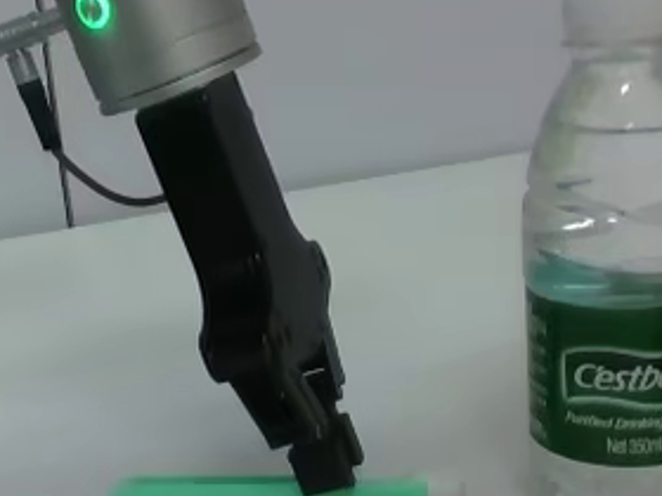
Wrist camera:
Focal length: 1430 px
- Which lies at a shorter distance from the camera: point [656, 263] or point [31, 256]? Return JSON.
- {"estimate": "point [656, 263]"}
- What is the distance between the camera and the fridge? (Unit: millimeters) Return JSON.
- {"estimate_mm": null}
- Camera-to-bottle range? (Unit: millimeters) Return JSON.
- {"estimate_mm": 447}
